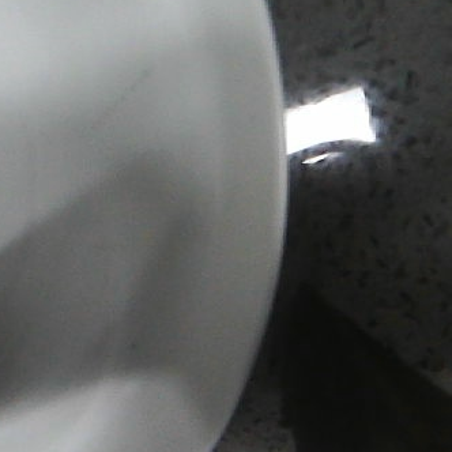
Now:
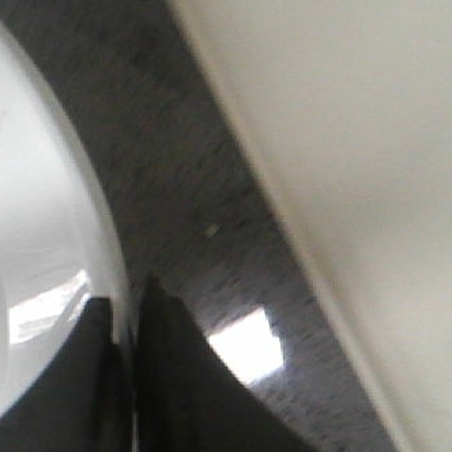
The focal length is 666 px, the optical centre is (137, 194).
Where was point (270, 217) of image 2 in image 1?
out of view
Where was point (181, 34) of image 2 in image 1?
out of view
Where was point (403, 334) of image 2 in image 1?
out of view
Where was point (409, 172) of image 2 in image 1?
out of view
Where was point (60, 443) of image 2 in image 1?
on the gripper
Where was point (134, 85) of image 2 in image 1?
out of view
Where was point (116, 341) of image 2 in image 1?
on the gripper
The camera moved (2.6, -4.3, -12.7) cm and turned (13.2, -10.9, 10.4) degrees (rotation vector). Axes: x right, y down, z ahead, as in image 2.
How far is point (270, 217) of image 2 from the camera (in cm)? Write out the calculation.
Match in image 1: out of view, so can't triangulate
Depth ≈ 22.6 cm
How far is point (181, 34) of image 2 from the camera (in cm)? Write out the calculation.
Match in image 1: out of view, so can't triangulate
Depth ≈ 23.0 cm
